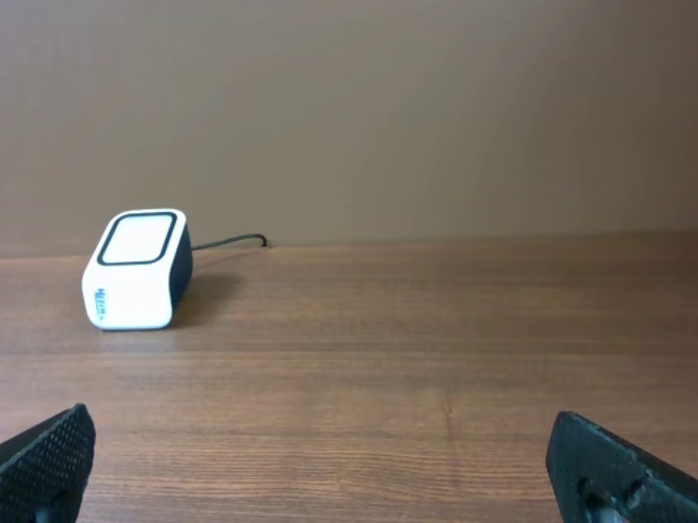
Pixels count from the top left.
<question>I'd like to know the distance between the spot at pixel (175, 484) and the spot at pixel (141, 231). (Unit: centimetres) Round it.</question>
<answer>It's about 28 cm.</answer>
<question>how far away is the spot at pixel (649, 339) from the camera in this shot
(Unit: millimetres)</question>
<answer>It's about 423 mm away.</answer>
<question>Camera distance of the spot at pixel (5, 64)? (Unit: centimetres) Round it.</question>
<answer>53 cm.</answer>
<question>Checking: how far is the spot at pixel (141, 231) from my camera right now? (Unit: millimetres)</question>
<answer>The depth is 489 mm.</answer>
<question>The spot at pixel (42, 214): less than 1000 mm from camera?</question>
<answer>Yes</answer>
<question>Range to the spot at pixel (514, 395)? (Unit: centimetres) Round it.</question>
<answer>The spot at pixel (514, 395) sits about 36 cm away.</answer>
